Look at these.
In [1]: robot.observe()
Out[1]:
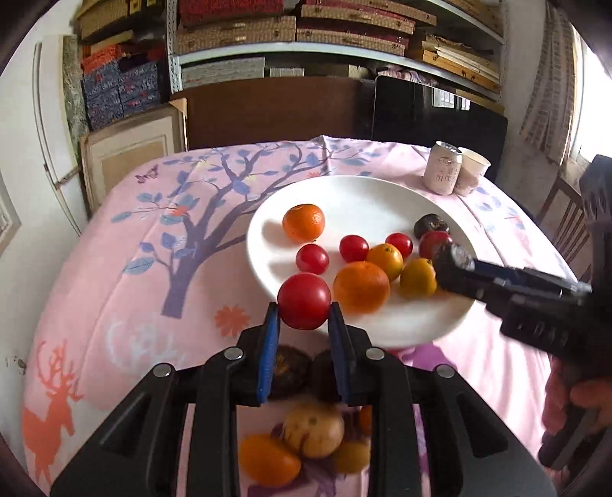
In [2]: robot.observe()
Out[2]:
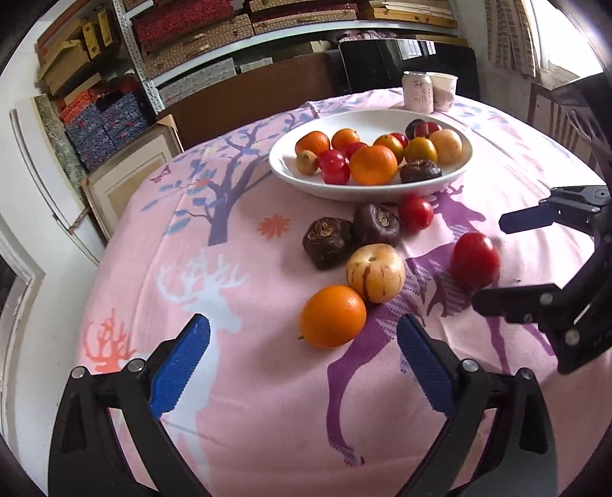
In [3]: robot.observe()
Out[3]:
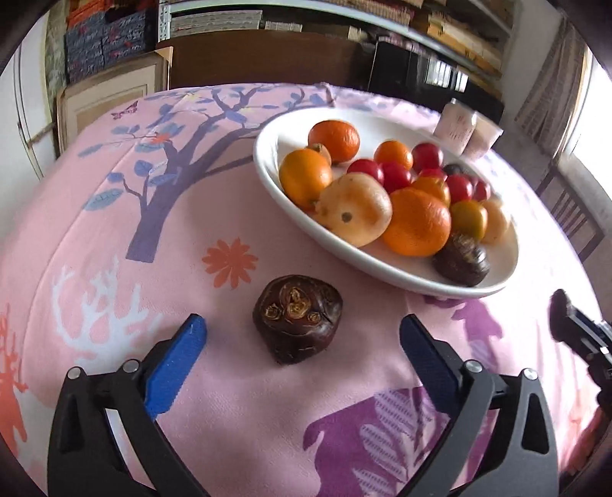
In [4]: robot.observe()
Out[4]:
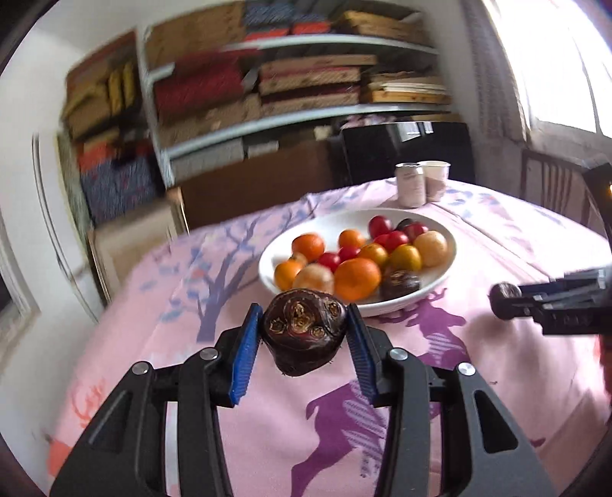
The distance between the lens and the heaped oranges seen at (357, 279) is 21 cm.
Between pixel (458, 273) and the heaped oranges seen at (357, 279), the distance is 14 cm.
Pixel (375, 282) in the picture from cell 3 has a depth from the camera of 14 cm.
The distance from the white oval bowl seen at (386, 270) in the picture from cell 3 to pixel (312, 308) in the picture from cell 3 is 4 cm.
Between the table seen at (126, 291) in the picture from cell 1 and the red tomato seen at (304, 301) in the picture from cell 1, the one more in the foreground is the red tomato.
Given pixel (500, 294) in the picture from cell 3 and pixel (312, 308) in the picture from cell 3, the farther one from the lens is pixel (500, 294) in the picture from cell 3.
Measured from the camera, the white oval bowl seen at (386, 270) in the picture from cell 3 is 10 cm away.
